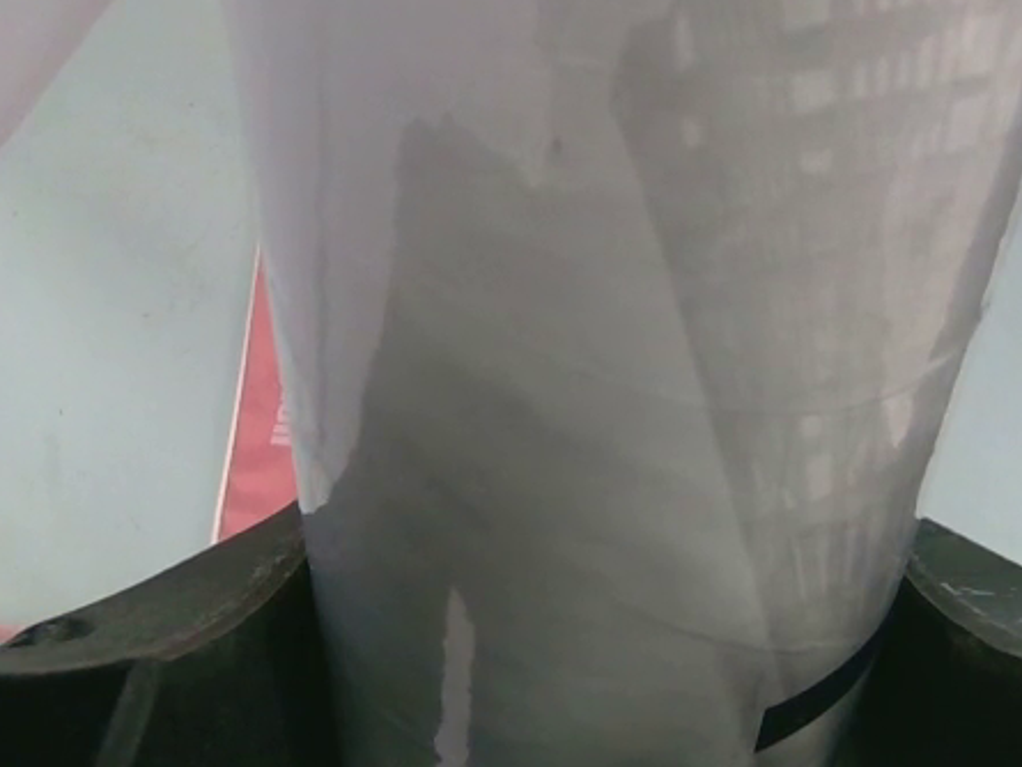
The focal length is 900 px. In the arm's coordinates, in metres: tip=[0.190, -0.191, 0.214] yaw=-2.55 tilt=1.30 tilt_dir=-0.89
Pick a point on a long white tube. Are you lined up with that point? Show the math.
Long white tube: at (625, 256)
Going straight down, the gripper lands at: (794, 611)
Error right in the picture ≈ 0.034 m, after correcting for the viewing angle (in raw pixels, the point is left of the landing spot)
Error up in the picture ≈ -0.014 m, after correcting for the viewing angle (in raw pixels, the point is above the landing spot)
Picture right, in the arm's axes = (cos(yaw), sin(yaw)) = (cos(-2.55), sin(-2.55)) = (-0.830, -0.558)
Picture up, in the arm's axes = (-sin(yaw), cos(yaw)) = (0.558, -0.830)
Move = error right × picture right + error up × picture up = 0.034 × (-0.830, -0.558) + (-0.014) × (0.558, -0.830) = (-0.036, -0.007) m
Goal = tip + move = (0.190, -0.191) + (-0.036, -0.007) = (0.154, -0.198) m
Distance to move = √((-0.036)² + (-0.007)²) = 0.037 m
Lined up (within 0.02 m)? 0.037 ≥ 0.02, so no
